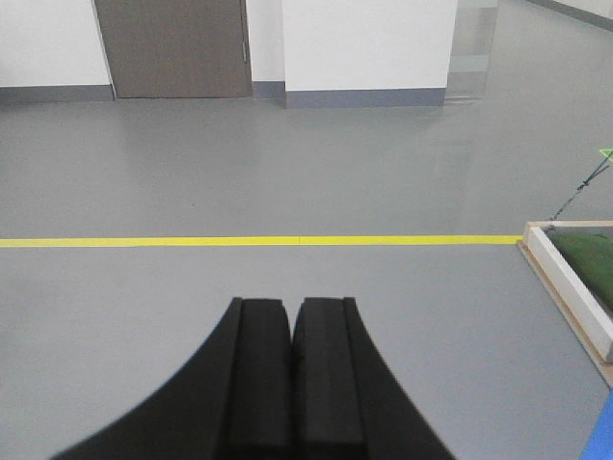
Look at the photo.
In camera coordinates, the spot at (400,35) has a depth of 2.673 m.
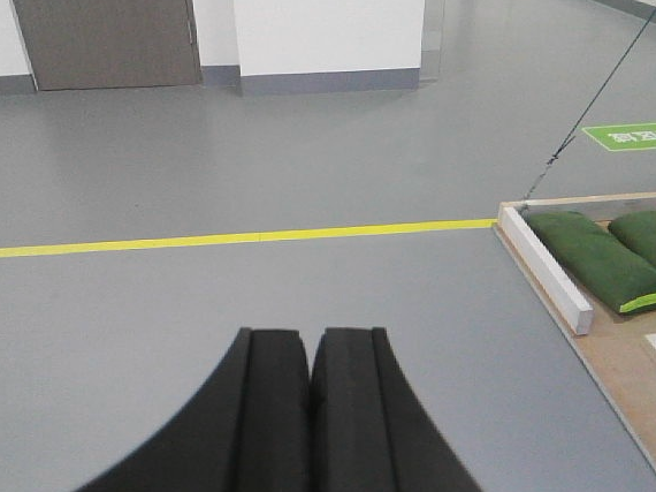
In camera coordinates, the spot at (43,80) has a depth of 3.131 m.
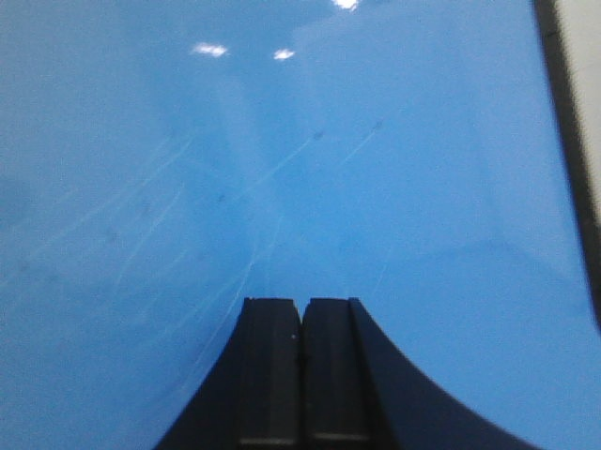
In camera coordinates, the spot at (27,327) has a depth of 0.165 m.
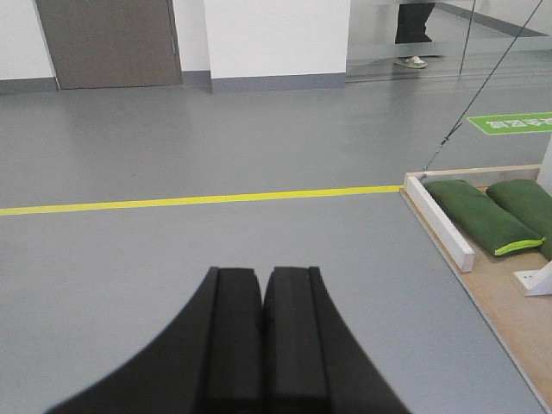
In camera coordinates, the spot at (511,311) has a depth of 1.230 m.
